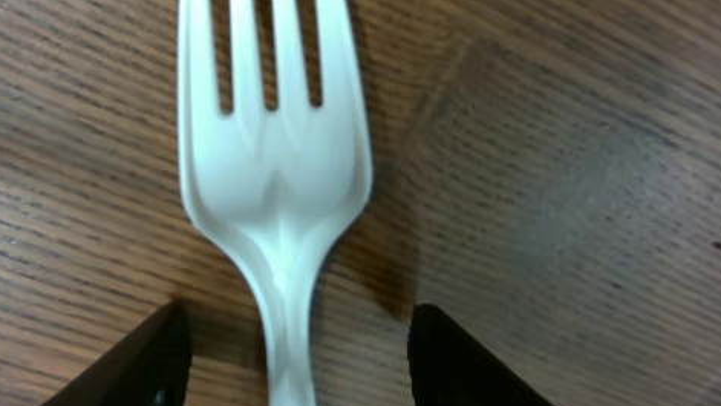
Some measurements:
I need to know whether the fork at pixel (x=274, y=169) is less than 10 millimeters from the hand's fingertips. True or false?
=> false
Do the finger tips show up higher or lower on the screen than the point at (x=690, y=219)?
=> lower
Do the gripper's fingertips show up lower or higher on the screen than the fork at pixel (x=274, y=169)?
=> lower
